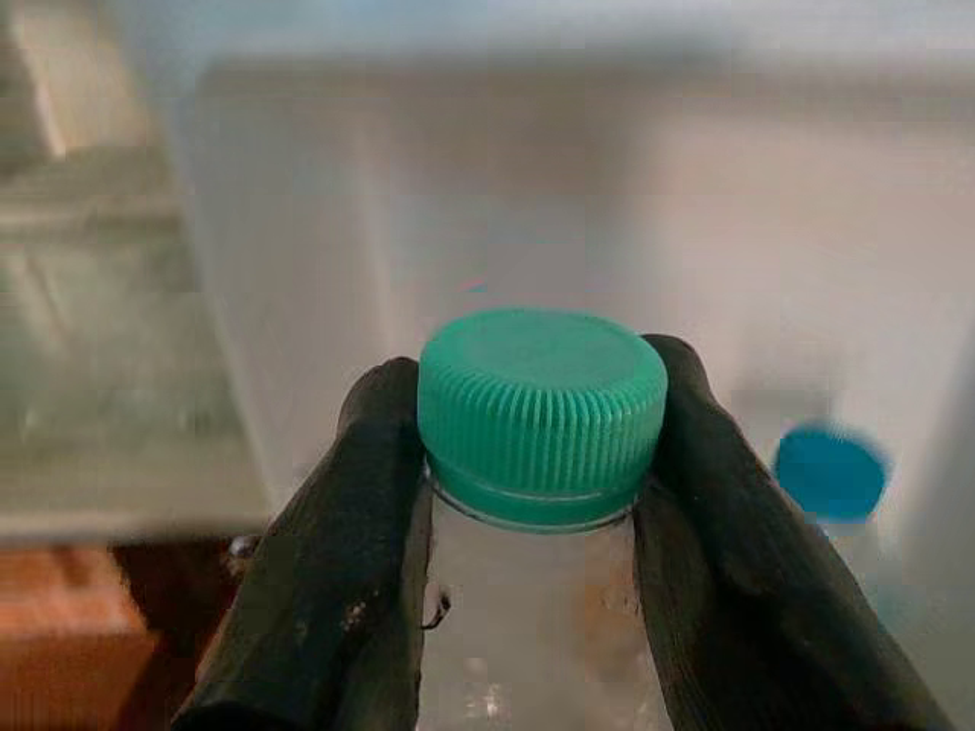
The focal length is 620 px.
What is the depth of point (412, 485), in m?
0.068
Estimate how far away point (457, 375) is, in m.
0.071
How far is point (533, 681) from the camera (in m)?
0.092
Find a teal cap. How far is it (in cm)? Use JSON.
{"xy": [541, 413], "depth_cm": 6.6}
